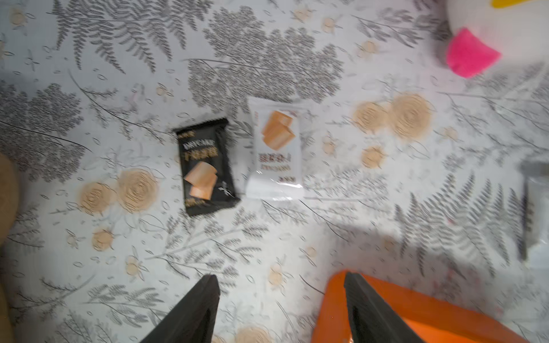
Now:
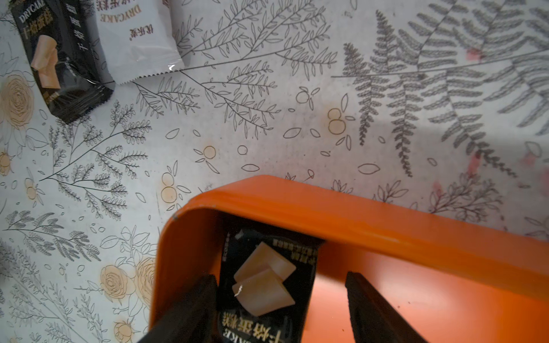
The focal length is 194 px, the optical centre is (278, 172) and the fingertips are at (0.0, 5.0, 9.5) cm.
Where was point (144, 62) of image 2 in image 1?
[280, 193]
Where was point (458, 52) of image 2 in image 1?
[444, 218]
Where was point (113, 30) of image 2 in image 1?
[266, 174]
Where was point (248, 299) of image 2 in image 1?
out of view
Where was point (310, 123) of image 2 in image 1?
[375, 242]
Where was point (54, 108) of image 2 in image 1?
[194, 209]
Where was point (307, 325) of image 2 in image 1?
out of view
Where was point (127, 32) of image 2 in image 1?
[276, 177]
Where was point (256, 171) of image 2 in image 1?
[340, 267]
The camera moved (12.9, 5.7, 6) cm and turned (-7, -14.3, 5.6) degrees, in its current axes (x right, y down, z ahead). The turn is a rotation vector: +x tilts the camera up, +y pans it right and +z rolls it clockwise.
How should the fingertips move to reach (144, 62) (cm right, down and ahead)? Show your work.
Match in image 1: (280, 193)
Lens distortion: small
Without the rotation = (280, 193) rotated by (7, 14.3, -5.6) degrees = (330, 167)
Parallax in x = 330 - 144 = 186 px
Pixels from centre = 330 - 278 = 52 px
Depth = (focal length * move right - pixels from centre * move ahead) / parallax = (194 * 12.9 - 52 * 6) / 186 = (2502.6 - 312) / 186 = 2190.6 / 186 = 11.8 cm
Right of the camera ≈ -8.1 cm
Down from the camera ≈ -6.3 cm
From the fingertips = (right, down, depth) - fingertips = (-8.1, -6.3, 11.8) - (0.0, 5.0, 9.5) = (-8.1, -11.3, 2.3) cm
Is that point where the fingertips would close? no
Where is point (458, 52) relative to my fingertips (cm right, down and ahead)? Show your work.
Match in image 1: (444, 218)
Lens distortion: small, but non-square pixels can throw off triangulation
Estimated depth ≈ 9.0 cm
Right of the camera ≈ 8.4 cm
Down from the camera ≈ -5.2 cm
From the fingertips = (right, down, depth) - fingertips = (8.4, -5.2, 9.0) - (0.0, 5.0, 9.5) = (8.4, -10.2, -0.5) cm
Is that point where the fingertips would close? no
